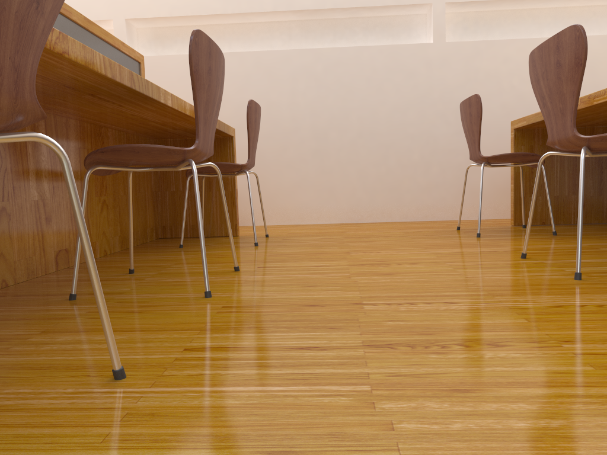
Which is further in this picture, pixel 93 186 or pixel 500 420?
pixel 93 186

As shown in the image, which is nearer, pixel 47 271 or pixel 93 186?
pixel 47 271

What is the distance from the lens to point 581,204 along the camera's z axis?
1437mm

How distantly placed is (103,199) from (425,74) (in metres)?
2.33

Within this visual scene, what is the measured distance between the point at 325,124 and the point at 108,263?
2.04 meters

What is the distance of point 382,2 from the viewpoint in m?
3.55

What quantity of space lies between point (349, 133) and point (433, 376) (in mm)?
3010

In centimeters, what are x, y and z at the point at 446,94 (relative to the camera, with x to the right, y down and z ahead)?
(97, -91, 358)

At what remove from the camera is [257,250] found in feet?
7.55

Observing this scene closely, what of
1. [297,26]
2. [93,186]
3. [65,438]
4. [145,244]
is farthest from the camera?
[297,26]

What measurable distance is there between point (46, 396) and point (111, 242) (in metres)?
1.70

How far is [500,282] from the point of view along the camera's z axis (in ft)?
4.67

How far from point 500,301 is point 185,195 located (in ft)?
5.49

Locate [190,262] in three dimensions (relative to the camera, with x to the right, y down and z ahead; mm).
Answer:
(-429, 132, 1999)

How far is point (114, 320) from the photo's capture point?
1.14 metres

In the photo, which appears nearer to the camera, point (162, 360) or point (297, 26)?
point (162, 360)

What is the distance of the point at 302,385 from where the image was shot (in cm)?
74

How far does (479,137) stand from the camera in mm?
2582

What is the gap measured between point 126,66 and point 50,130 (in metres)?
0.96

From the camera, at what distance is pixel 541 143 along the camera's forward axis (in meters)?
3.01

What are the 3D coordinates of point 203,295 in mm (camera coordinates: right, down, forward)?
(-260, 178, 1369)

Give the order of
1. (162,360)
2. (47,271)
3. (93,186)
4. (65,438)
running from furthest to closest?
1. (93,186)
2. (47,271)
3. (162,360)
4. (65,438)

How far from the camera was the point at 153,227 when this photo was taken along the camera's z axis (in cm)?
290
